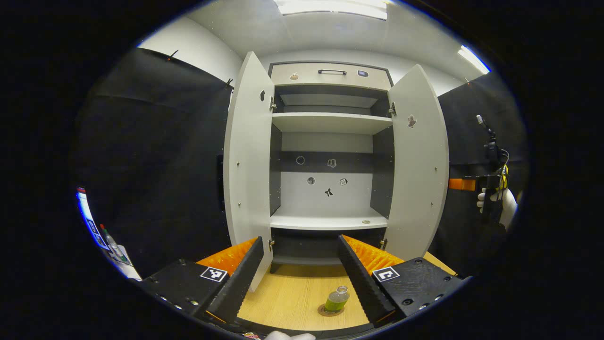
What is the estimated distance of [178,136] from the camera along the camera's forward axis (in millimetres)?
613

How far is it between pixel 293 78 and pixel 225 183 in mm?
488

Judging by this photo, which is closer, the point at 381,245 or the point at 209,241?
the point at 381,245

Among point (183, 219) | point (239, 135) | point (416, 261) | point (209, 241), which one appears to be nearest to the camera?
point (416, 261)

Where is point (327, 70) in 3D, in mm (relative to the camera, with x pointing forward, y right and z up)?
(451, 85, 438)

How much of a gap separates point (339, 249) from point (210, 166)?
3.333 feet

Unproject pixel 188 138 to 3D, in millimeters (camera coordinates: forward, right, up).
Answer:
(684, -691, 229)

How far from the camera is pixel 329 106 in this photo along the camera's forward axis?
708mm

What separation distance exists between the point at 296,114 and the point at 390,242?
618 mm

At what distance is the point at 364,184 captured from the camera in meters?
0.754

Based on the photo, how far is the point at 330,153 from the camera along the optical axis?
743 millimetres

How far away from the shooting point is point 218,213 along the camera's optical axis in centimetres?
95.1

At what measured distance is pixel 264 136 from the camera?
43.9 cm

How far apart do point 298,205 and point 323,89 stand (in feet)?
2.057

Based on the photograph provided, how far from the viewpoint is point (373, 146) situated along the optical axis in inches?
27.89

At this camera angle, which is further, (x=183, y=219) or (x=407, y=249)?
(x=183, y=219)

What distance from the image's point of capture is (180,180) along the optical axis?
0.658 m

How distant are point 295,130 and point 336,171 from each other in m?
0.304

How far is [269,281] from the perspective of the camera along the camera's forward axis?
1.651 feet

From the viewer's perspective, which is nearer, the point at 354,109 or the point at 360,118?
the point at 360,118

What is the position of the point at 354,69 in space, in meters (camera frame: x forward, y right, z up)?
(0.449, 0.194, 0.467)

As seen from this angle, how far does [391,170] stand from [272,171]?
470 mm

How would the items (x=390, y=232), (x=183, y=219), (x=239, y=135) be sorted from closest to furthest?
(x=239, y=135), (x=390, y=232), (x=183, y=219)
